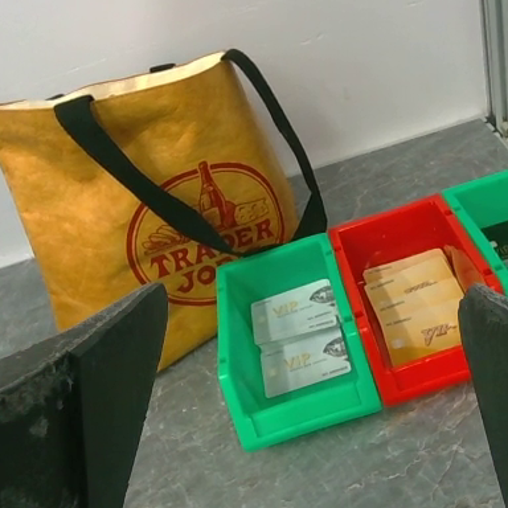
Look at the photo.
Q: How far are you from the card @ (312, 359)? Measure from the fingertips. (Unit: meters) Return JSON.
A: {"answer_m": 0.372}
